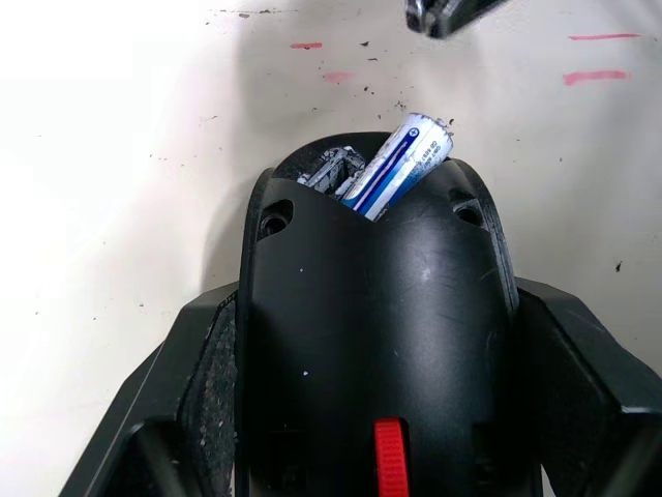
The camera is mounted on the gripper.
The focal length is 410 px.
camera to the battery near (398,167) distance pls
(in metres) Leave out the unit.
0.089
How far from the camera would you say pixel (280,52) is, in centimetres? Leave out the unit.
15.1
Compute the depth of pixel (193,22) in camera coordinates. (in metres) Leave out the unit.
0.161
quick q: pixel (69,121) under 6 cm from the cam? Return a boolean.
False
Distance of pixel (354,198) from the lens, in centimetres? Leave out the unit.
8.7
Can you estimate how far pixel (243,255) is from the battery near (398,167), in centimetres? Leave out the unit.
3.9
